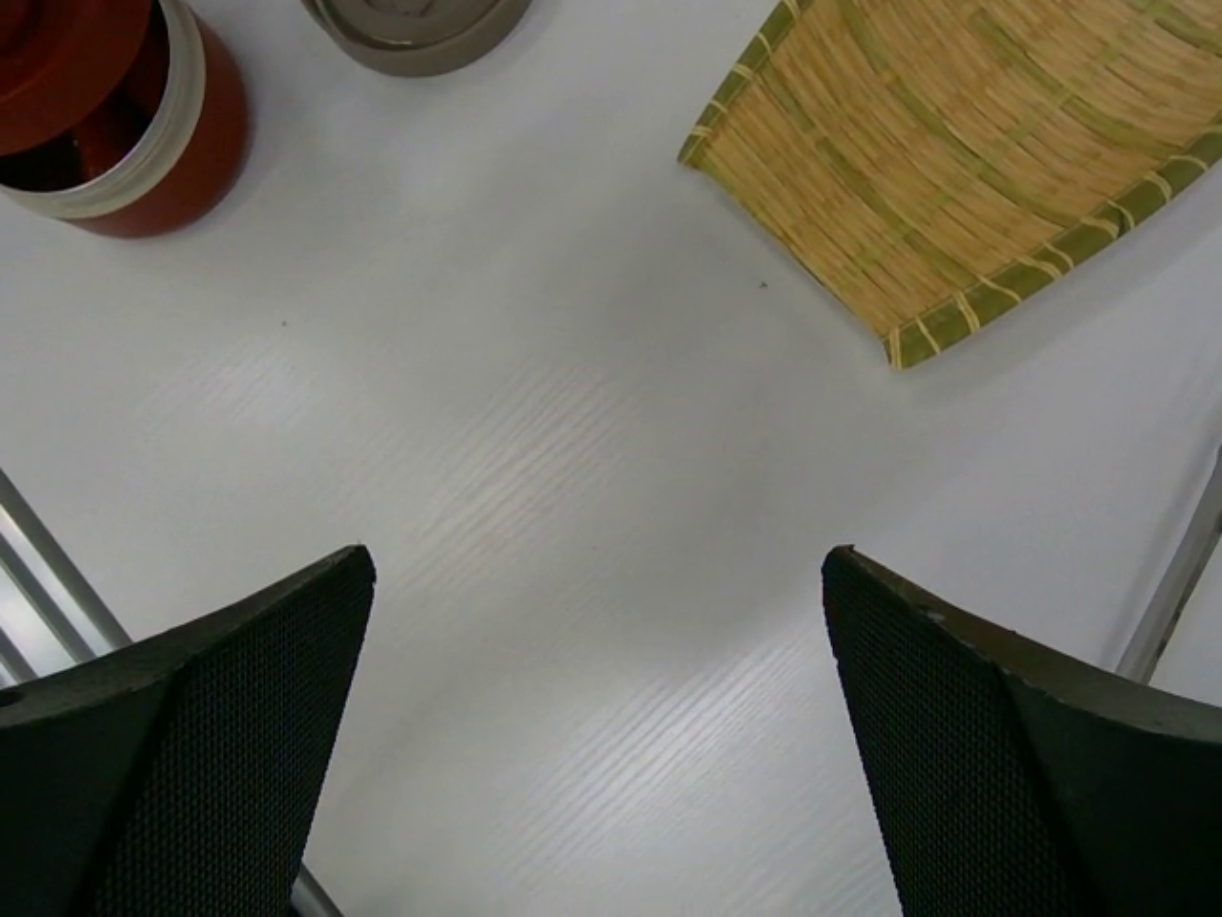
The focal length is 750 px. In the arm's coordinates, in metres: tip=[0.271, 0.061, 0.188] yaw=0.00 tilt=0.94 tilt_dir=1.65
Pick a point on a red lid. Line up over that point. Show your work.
Red lid: at (65, 48)
Going straight down, the gripper lands at: (639, 538)
Error right in the image ~ -0.203 m
Error up in the image ~ 0.176 m
Image right, in the arm's axes = (cos(yaw), sin(yaw)) = (cos(0.00), sin(0.00)) = (1.000, 0.000)
Image up, in the arm's axes = (-sin(yaw), cos(yaw)) = (0.000, 1.000)
Move = error right * image right + error up * image up = -0.203 * (1.000, 0.000) + 0.176 * (0.000, 1.000) = (-0.203, 0.176) m
New position = tip + move = (0.271, 0.061) + (-0.203, 0.176) = (0.068, 0.237) m
Distance to move = sqrt((-0.203)**2 + 0.176**2) = 0.269 m
Lined up already (within 0.02 m)? 0.269 >= 0.02, so no
